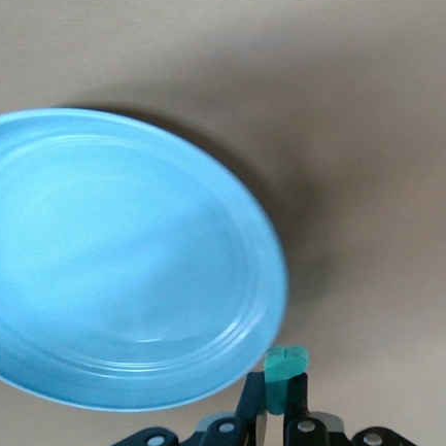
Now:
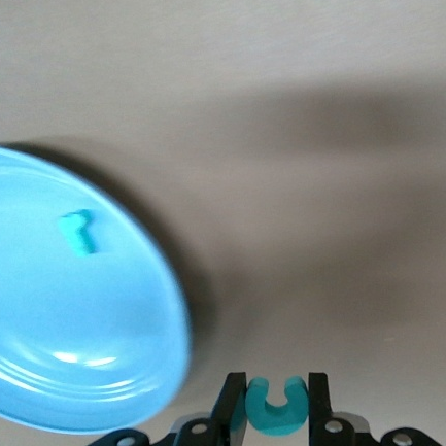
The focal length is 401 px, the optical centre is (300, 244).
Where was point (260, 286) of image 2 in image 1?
[335, 197]
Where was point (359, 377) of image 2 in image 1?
[445, 262]
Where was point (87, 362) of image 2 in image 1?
[173, 332]
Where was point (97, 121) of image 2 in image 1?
[132, 59]
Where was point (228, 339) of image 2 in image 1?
[311, 263]
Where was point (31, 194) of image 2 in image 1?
[78, 163]
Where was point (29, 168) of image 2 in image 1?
[75, 130]
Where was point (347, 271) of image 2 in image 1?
[419, 154]
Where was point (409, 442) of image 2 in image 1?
on the gripper
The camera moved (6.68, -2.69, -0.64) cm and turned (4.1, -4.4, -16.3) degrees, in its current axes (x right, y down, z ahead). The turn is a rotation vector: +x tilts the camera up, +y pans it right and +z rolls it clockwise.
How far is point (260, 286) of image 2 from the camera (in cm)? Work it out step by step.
Same point in image 1: (335, 197)
Lens distortion: small
Without the rotation = (335, 197) rotated by (-4.1, 4.4, 16.3) degrees = (373, 241)
Disparity in x = 373 - 260 = 113 px
Pixels from centre = 373 - 300 = 73 px
Depth = (focal length * move right - pixels from centre * move ahead) / disparity = (401 * 6.68 - 73 * (-0.64)) / 113 = (2678.68 - (-46.72)) / 113 = 2725.4 / 113 = 24.1 cm
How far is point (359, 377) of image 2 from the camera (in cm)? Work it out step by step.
Same point in image 1: (445, 262)
Lens distortion: small
Without the rotation = (445, 262) rotated by (-4.1, 4.4, 16.3) degrees = (466, 338)
Disparity in x = 466 - 359 = 107 px
Pixels from centre = 466 - 300 = 166 px
Depth = (focal length * move right - pixels from centre * move ahead) / disparity = (401 * 6.68 - 166 * (-0.64)) / 107 = (2678.68 - (-106.24)) / 107 = 2784.92 / 107 = 26.0 cm
